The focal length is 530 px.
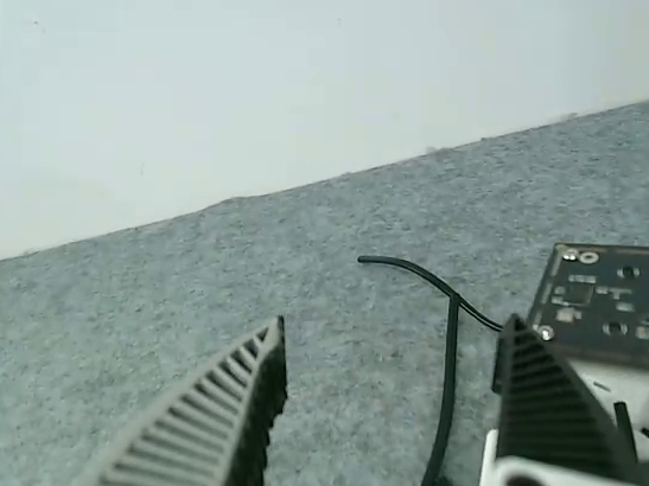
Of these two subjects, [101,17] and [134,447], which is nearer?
[134,447]

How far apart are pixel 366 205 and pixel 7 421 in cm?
27.8

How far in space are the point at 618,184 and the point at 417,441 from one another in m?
0.233

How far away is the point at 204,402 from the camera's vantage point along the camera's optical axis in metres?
0.096

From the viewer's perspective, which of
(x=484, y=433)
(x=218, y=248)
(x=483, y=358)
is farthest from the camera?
(x=218, y=248)

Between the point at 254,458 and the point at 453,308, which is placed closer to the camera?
the point at 254,458

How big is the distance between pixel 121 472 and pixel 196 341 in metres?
0.270

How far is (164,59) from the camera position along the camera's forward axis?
0.404 m

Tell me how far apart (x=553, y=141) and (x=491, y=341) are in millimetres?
216

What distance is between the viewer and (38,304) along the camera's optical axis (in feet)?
1.398

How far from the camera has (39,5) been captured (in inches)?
14.97

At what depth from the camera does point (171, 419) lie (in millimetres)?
92

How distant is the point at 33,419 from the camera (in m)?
0.326

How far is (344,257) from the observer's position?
14.78 inches

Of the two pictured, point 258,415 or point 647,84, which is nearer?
point 258,415

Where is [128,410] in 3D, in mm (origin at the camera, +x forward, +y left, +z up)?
(312, 112, -96)

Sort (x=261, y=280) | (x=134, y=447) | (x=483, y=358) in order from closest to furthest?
(x=134, y=447) → (x=483, y=358) → (x=261, y=280)

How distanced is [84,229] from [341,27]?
28.2 cm

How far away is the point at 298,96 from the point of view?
1.391 ft

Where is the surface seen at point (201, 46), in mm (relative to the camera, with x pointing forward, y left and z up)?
(400, 91, 146)

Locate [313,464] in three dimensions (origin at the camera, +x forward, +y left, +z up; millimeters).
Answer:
(252, 5, -103)

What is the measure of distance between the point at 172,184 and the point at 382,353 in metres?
0.258

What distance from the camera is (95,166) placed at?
1.476ft
